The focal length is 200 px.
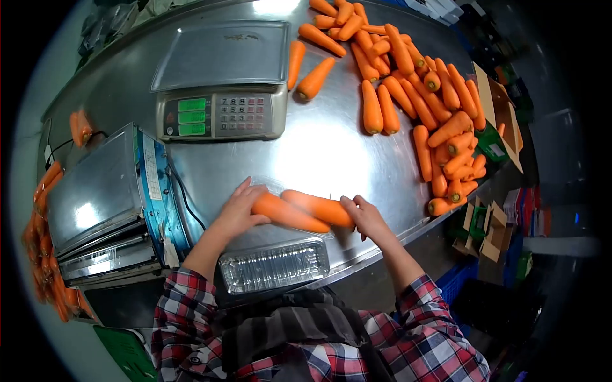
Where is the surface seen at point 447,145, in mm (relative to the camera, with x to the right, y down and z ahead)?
(412, -136, 470)

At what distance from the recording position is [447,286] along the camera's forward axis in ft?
4.405

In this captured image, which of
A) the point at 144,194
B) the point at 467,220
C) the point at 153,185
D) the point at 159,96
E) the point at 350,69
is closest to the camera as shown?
the point at 144,194

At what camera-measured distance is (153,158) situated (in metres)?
0.305

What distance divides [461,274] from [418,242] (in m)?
0.666

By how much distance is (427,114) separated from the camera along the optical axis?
0.517 metres

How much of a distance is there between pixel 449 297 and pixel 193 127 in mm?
2215

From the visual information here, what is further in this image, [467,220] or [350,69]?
[467,220]

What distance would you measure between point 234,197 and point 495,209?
1814 millimetres

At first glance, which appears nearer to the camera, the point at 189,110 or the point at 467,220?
the point at 189,110

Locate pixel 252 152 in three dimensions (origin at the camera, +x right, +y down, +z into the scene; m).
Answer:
(-0.144, -0.098, 0.468)

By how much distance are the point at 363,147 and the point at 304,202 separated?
24.5 centimetres

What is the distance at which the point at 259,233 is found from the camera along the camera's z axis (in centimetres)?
44.9

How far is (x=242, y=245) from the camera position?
433 mm

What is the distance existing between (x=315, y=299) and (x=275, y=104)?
0.434 metres

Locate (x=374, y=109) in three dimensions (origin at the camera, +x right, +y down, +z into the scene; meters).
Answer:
(0.184, -0.236, 0.506)

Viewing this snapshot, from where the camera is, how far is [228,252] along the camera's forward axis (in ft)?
1.352

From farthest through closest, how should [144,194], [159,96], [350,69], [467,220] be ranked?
[467,220] > [350,69] > [159,96] > [144,194]

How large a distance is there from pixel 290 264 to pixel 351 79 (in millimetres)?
557

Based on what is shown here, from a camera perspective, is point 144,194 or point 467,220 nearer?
point 144,194

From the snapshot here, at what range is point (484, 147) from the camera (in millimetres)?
668

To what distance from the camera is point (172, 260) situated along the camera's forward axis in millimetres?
279

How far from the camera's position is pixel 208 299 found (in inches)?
10.16
